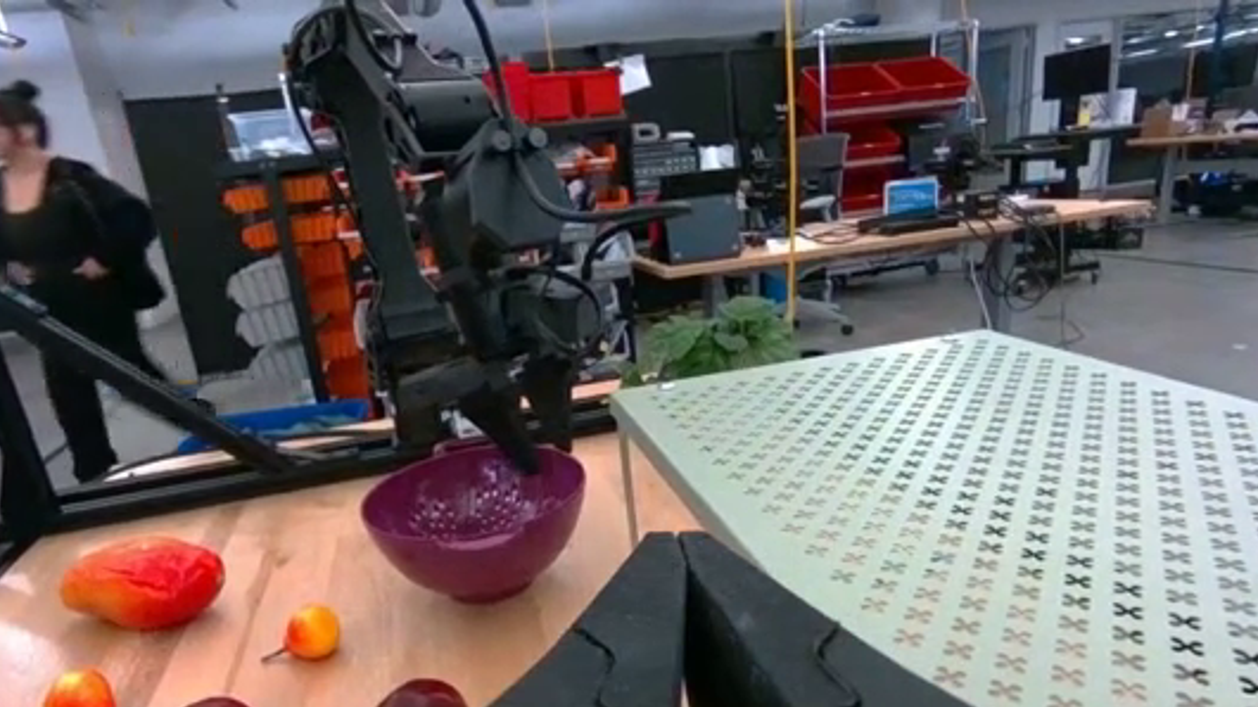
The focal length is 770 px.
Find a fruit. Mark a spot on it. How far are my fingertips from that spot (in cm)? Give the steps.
Where the fingertips would meet: at (674, 564), depth ~ 10.9 cm
Fruit: at (145, 582), depth ~ 51.2 cm
Forward = object depth - fingertip depth = 51.2 - 10.9 = 40.3 cm
Right of the fingertips ~ -31.5 cm
Down from the fingertips ~ 8.1 cm
Straight-line distance = sqrt(forward**2 + right**2 + down**2) = sqrt(40.3**2 + (-31.5)**2 + 8.1**2) = 51.8 cm
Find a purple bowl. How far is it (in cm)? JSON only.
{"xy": [466, 520], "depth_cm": 56.2}
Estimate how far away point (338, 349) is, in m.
2.722
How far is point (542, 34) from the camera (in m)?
4.853
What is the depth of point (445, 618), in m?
0.505
